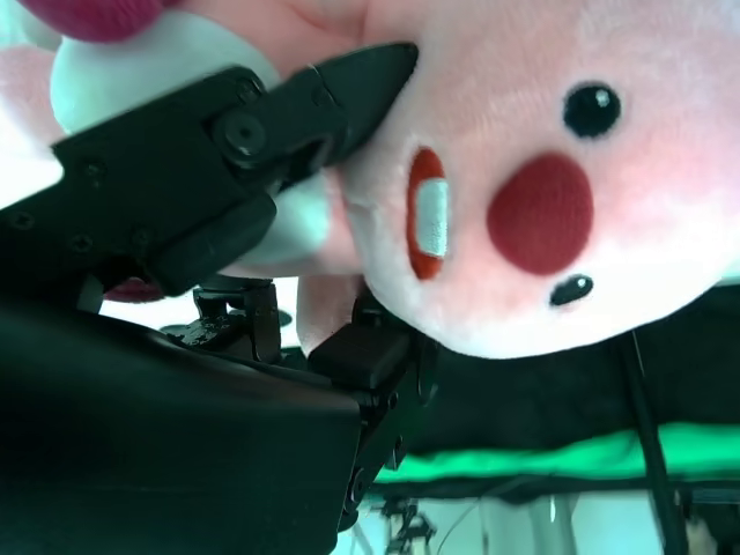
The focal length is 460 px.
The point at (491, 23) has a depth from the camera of 8.2 centimetres.
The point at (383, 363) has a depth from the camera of 10.6 centimetres.
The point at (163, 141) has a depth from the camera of 6.4 centimetres.
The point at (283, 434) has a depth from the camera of 7.1 centimetres.
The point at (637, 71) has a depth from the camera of 7.4 centimetres.
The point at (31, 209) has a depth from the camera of 6.0 centimetres.
